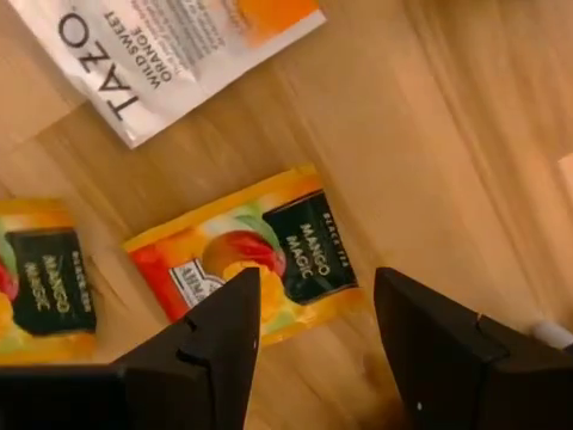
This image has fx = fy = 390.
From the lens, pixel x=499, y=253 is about 16.9 centimetres away.
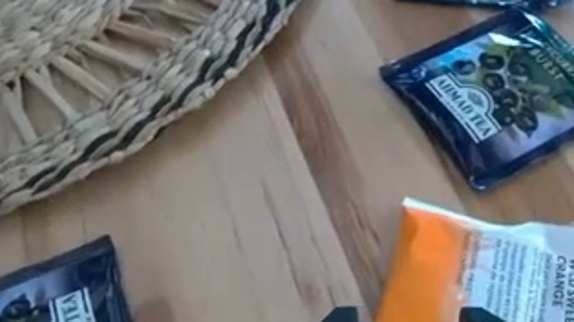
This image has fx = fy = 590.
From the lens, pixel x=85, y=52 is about 25.5 centimetres away.
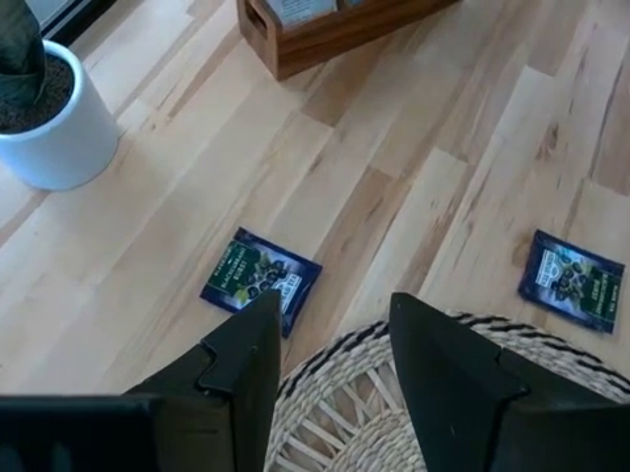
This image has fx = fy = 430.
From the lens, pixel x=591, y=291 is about 35.0 centimetres away.
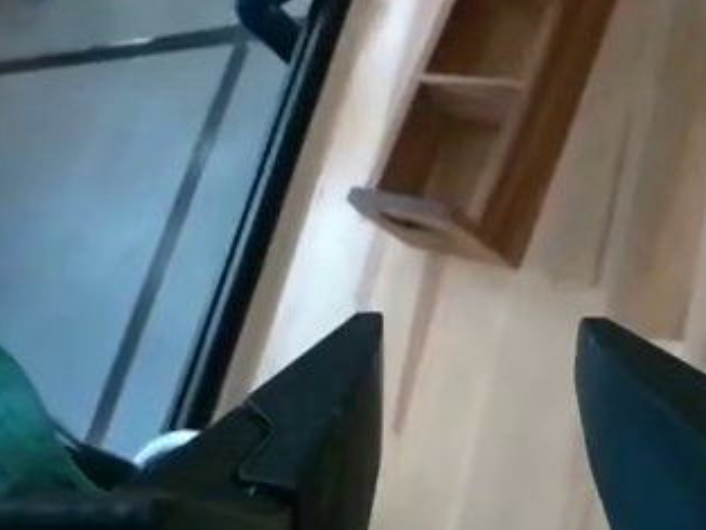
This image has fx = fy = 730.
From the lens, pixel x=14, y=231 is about 262.9 centimetres away.
